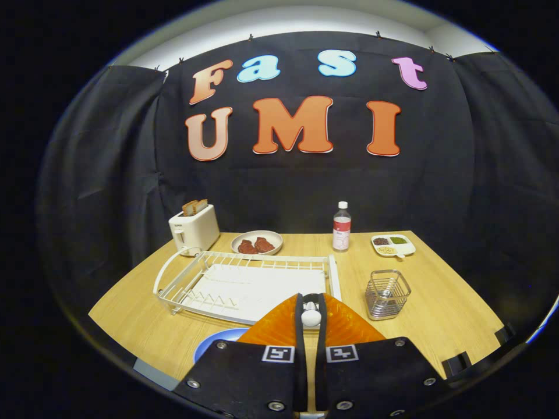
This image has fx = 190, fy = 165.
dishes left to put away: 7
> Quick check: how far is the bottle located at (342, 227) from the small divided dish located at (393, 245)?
about 21.1 centimetres
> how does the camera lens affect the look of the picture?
it's a wide fisheye view with curved edges and dark corners.
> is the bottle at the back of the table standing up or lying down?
standing upright
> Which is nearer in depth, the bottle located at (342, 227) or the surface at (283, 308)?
the surface at (283, 308)
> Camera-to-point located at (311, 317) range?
about 10.0 centimetres
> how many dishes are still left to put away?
there are 7 dishes left to put away.
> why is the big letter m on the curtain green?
it's not green, it's orange
